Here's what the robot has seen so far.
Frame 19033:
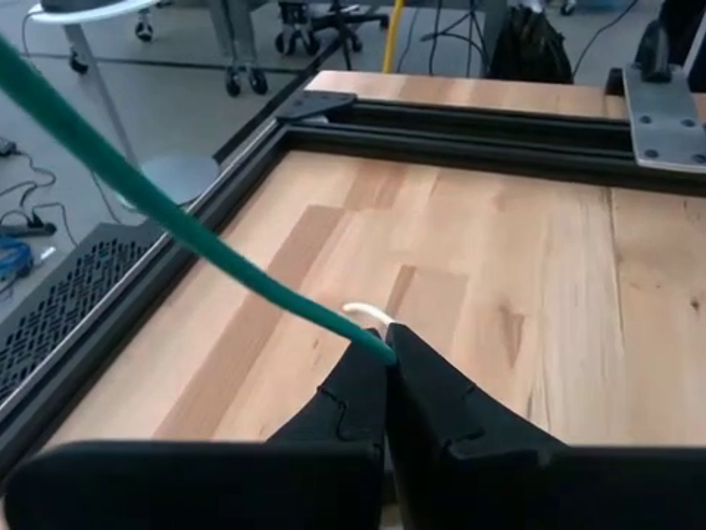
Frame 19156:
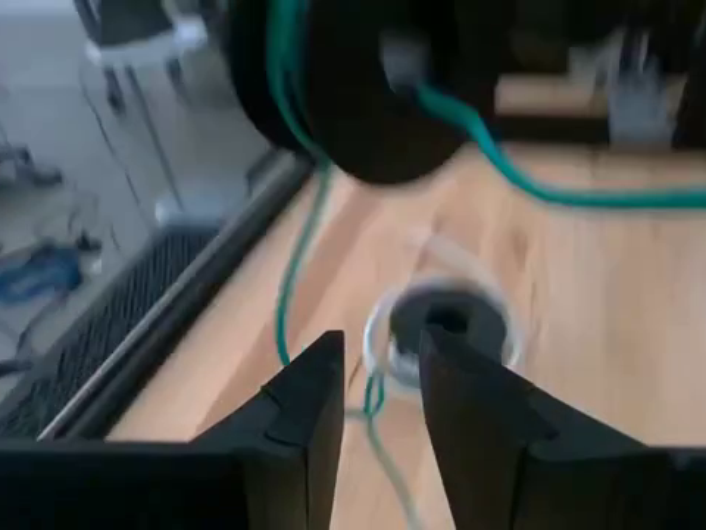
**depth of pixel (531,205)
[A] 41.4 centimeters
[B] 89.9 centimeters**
A

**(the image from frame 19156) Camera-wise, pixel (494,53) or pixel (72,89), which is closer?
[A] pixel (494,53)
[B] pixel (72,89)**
A

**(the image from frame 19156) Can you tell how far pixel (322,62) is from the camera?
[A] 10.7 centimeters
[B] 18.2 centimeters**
A

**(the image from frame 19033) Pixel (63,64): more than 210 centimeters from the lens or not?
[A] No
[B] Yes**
B

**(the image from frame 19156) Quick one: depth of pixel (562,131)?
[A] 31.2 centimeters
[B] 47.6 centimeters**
B

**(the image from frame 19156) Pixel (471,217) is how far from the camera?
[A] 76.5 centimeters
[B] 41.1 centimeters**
B

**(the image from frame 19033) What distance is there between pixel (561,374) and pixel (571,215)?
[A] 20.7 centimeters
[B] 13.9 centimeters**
B

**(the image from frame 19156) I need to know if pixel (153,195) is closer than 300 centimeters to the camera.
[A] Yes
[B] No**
A

